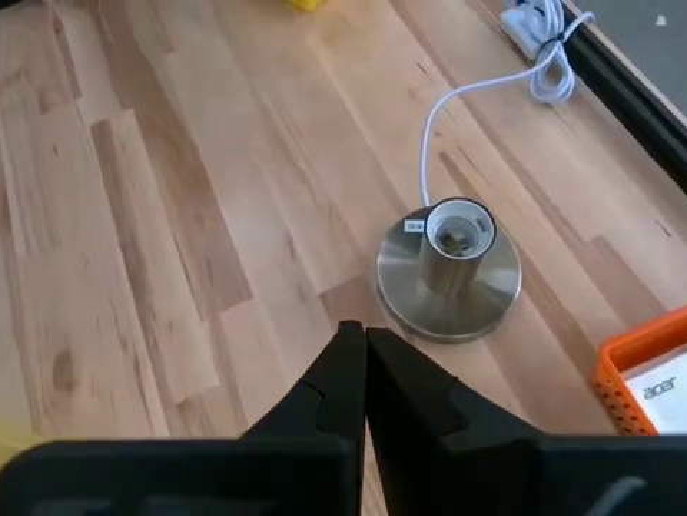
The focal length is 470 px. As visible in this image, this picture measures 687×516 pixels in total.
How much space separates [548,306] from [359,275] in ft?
0.437

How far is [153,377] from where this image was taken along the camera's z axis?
1.088ft

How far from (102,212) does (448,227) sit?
297mm

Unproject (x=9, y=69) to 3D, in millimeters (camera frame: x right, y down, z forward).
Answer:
(-361, -203, 486)

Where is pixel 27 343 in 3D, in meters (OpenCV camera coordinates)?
(-0.247, 0.067, 0.353)

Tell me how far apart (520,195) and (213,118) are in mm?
276

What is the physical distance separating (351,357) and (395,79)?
15.19 inches

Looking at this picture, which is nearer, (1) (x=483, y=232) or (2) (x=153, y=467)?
(2) (x=153, y=467)

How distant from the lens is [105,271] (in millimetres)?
373

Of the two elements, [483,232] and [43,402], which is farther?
[43,402]

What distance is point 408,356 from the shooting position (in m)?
0.087

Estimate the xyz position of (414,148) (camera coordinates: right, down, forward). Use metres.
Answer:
(0.059, -0.091, 0.390)

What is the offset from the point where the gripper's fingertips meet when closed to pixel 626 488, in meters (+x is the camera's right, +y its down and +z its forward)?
(0.016, -0.001, -0.072)

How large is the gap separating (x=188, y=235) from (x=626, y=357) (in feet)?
1.060

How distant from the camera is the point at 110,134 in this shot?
0.434m

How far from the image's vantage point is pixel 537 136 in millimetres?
380

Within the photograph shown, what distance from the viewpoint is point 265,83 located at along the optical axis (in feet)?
1.437

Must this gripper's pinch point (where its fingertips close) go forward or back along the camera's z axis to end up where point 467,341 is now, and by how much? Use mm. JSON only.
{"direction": "forward", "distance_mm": 212}

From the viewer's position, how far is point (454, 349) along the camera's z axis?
1.052 feet

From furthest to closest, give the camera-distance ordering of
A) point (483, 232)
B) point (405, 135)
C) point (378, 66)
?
point (378, 66)
point (405, 135)
point (483, 232)

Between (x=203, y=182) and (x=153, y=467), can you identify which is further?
(x=203, y=182)

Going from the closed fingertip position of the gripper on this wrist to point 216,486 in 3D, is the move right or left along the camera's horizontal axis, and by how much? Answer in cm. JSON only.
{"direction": "left", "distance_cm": 1.6}

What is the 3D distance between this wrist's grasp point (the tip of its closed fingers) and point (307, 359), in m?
0.226

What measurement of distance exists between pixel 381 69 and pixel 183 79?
0.193m

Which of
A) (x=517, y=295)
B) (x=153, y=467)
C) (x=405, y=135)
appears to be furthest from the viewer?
(x=405, y=135)

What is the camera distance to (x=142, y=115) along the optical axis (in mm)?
439

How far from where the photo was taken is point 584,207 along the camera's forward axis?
1.158ft
